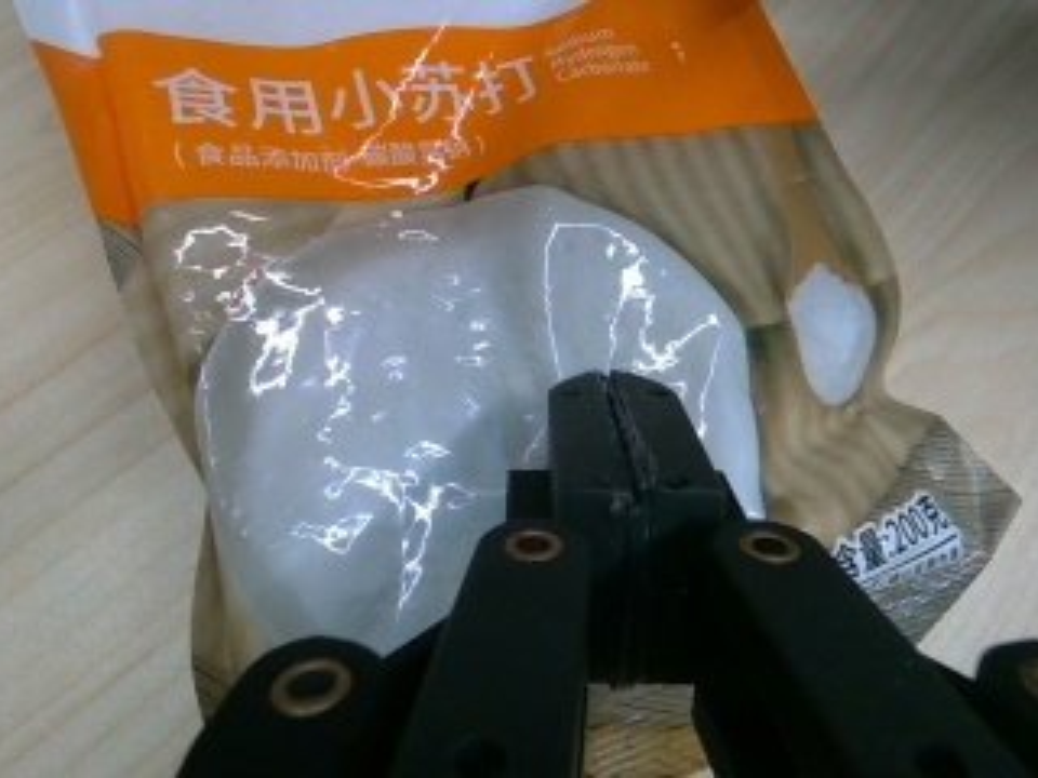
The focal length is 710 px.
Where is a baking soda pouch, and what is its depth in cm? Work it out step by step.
Position in the image: (475, 325)
Opposite edges: (142, 353), (894, 274)
Span in pixels = √((894 − 142)² + (353 − 274)²) = 756 px
Actual span ≈ 13.6 cm
Distance from the camera = focal length × actual span ÷ span in pixels = 710 × 13.6 ÷ 756 = 12.8 cm
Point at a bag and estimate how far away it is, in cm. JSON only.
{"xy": [507, 293], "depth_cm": 12.0}
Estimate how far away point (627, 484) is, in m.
0.076
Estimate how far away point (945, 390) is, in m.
0.149
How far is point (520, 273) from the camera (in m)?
0.122
